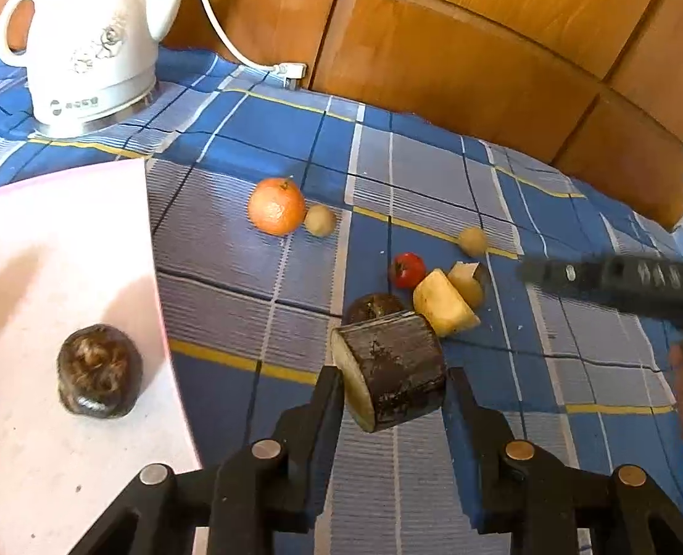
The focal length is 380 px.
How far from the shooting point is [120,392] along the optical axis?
0.497 ft

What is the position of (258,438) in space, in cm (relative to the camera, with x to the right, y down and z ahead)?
(-4.4, 8.1, 17.9)

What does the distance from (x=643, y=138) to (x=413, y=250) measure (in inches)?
19.97

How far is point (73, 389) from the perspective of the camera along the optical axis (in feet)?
0.464

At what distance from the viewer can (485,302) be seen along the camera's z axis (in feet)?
0.948

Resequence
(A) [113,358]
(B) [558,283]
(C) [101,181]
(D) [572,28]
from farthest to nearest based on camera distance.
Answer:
(D) [572,28] → (C) [101,181] → (B) [558,283] → (A) [113,358]

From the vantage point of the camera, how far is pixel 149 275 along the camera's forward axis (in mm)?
187

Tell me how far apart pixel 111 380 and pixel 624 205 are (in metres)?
0.740

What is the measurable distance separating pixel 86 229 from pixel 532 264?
299 millimetres

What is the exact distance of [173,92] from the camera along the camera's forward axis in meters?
0.369

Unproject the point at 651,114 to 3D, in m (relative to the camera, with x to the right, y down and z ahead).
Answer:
(0.487, -0.268, 0.414)

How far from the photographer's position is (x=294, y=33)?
1.343 feet

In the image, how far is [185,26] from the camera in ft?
1.304

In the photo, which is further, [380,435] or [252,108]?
[252,108]

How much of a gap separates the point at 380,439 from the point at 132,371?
0.135 m

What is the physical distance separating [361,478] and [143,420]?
11.5cm

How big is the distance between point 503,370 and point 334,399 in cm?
19.0

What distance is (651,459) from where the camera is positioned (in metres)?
0.217

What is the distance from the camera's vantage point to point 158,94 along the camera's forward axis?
0.359m

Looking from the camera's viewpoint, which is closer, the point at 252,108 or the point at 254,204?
the point at 254,204

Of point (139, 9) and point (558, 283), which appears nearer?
point (558, 283)

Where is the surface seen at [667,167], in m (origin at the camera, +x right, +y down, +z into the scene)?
(0.584, -0.205, 0.478)

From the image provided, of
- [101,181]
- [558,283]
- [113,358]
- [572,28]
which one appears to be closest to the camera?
[113,358]
